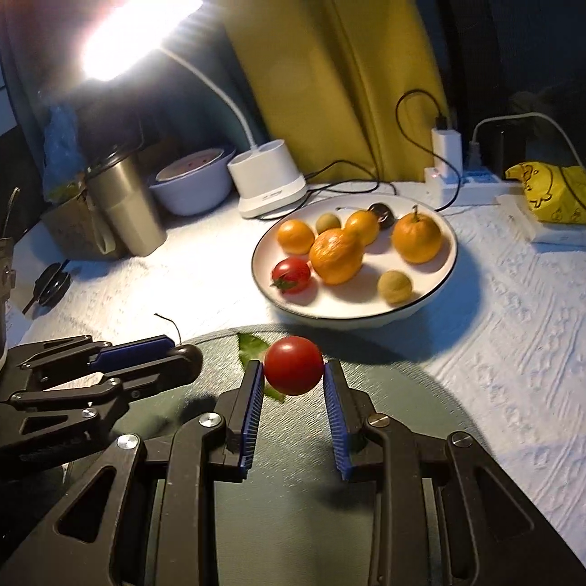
Which would a tape measure from the camera show a bigger reading for, the green leaf at <252, 349> or the red cherry tomato at <292, 361>? the green leaf
If you moved straight from the lens to each object at the same pace, which trip, to the green leaf at <252, 349> or the red cherry tomato at <292, 361>, would be quicker? the red cherry tomato
